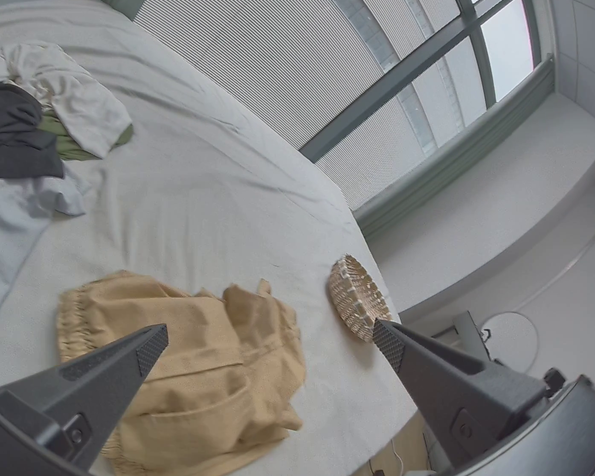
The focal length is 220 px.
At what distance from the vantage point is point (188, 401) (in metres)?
0.126

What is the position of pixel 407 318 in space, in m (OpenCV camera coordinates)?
(1.081, 0.790, 2.023)

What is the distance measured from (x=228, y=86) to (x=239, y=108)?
0.265 m

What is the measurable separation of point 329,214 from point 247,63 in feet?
3.082

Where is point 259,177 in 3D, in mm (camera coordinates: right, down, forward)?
(-116, -187, 656)

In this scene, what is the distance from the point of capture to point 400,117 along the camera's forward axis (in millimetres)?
1365

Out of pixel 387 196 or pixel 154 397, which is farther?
pixel 387 196

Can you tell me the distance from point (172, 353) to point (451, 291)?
2.205m

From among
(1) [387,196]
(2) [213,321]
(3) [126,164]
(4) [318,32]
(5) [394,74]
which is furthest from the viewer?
(1) [387,196]

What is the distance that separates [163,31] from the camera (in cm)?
68.5

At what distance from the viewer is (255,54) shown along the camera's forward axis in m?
0.940

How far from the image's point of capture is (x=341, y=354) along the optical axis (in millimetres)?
497

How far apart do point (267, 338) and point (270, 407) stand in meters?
0.090

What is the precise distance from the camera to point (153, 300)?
0.169m

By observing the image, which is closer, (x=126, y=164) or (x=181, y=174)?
(x=126, y=164)

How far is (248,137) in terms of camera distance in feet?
2.603

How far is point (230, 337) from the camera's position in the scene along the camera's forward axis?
0.635ft

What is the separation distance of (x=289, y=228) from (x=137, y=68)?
26.26 inches

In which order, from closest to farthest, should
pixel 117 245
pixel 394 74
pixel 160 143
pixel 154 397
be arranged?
pixel 154 397 < pixel 117 245 < pixel 160 143 < pixel 394 74

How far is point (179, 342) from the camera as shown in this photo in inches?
6.34

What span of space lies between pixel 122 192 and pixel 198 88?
0.670 meters

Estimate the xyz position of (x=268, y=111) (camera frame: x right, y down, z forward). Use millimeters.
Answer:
(-164, -779, 1222)

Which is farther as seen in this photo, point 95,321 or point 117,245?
point 117,245
